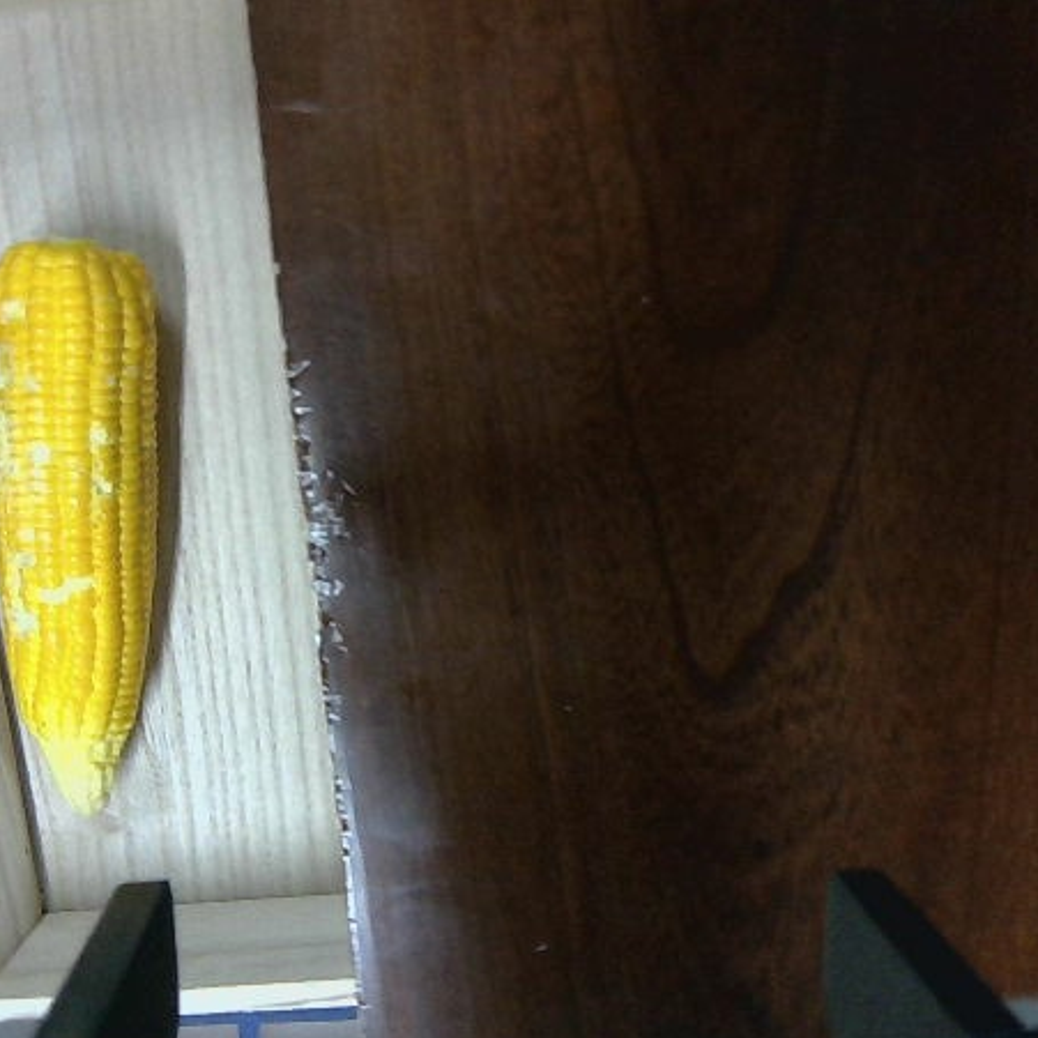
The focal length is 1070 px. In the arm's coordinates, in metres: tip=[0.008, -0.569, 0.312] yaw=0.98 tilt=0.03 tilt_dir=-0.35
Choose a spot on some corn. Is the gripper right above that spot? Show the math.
Corn: pixel (72, 311)
Where the gripper would land: (458, 682)
Offset right in the picture ~ -0.104 m
Offset up in the picture ~ 0.098 m
Picture right, in the arm's axes = (cos(yaw), sin(yaw)) = (cos(0.98), sin(0.98)) = (0.557, 0.830)
Picture up, in the arm's axes = (-sin(yaw), cos(yaw)) = (-0.830, 0.557)
Move = offset right * picture right + offset up * picture up = -0.104 * (0.557, 0.830) + 0.098 * (-0.830, 0.557) = (-0.139, -0.032) m
Goal = tip + move = (0.008, -0.569) + (-0.139, -0.032) = (-0.131, -0.601) m
Length of the move = sqrt((-0.139)**2 + (-0.032)**2) = 0.143 m
Lined up (within 0.02 m)? 0.143 >= 0.02, so no
